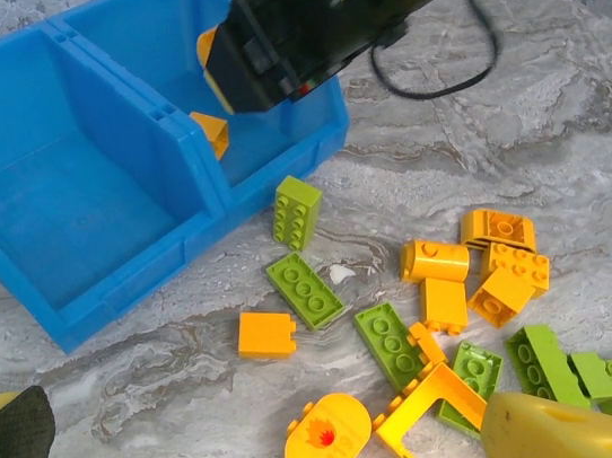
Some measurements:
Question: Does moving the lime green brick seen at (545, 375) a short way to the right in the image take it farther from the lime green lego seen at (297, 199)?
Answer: yes

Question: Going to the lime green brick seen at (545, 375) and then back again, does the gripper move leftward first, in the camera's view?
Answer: no

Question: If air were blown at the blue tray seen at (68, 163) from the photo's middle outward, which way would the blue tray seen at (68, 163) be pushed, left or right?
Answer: left

